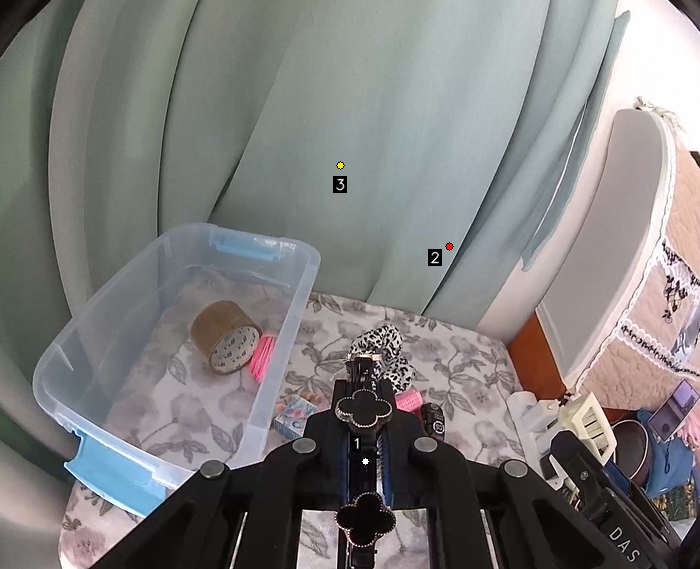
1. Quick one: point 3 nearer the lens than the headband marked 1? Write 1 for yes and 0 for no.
0
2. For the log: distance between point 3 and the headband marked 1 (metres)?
Best guess: 0.334 metres.
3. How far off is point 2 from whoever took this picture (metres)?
The camera is 0.412 metres from point 2.
